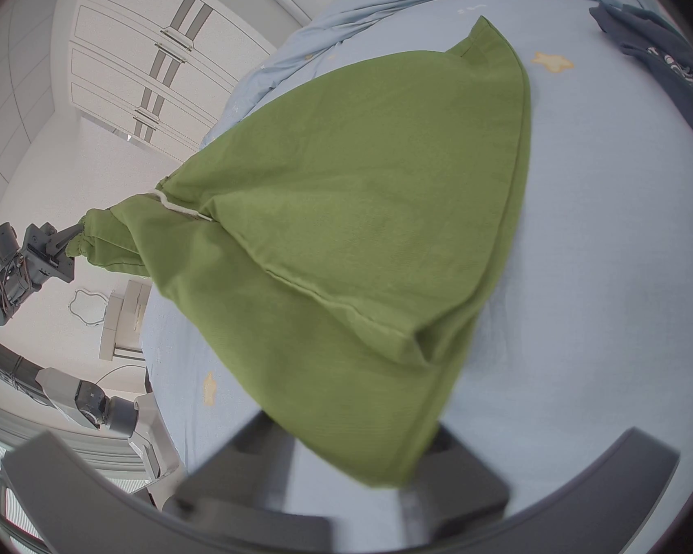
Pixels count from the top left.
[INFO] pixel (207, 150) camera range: 22.3cm
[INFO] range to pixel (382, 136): 14.8cm
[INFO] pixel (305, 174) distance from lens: 18.1cm
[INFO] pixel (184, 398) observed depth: 21.8cm
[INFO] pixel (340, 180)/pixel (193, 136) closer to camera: pixel (340, 180)
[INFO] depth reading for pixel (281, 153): 16.5cm
